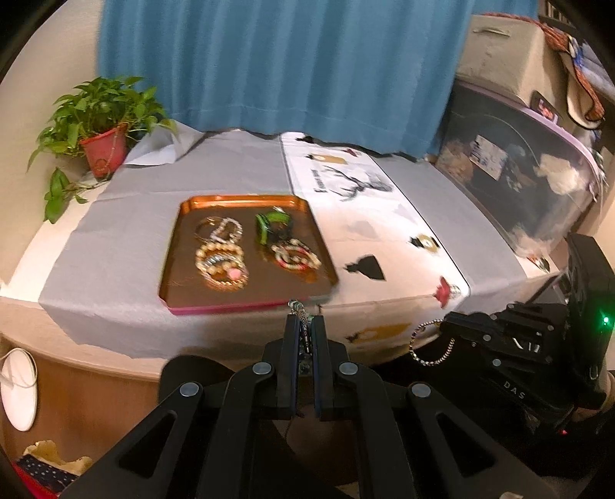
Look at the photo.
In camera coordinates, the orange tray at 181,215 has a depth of 38.9 cm.
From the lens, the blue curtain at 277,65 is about 53.8 cm away.
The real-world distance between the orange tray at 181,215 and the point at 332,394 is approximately 41.9 cm.
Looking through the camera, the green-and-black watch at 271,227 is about 36.7 cm away.
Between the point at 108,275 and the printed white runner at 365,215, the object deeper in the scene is the printed white runner at 365,215.
